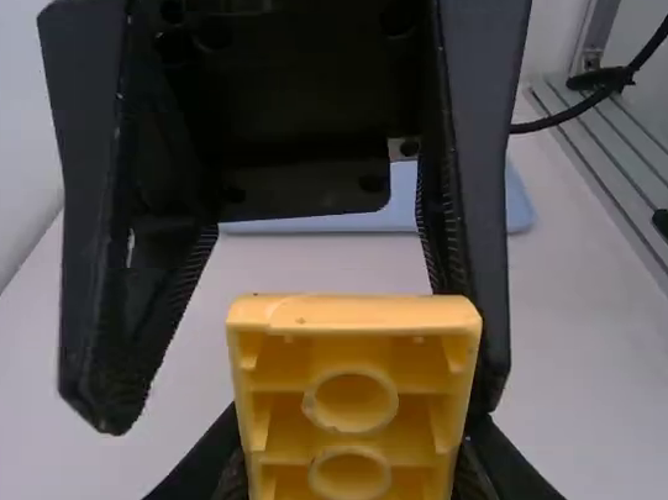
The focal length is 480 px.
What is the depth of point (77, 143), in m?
0.080
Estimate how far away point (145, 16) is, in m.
0.099
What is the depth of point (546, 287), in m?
0.493
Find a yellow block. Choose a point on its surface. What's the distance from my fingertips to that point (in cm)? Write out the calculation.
Where the fingertips would meet: pixel (350, 408), depth ≈ 9.5 cm
Yellow block: pixel (352, 406), depth ≈ 7.0 cm
Forward = object depth − fingertip depth = 7.0 − 9.5 = -2.5 cm
Right of the fingertips ≈ 0.0 cm
Down from the fingertips ≈ -0.9 cm
Distance = √(forward² + right² + down²) = √((-2.5)² + 0.0² + (-0.9)²) = 2.7 cm
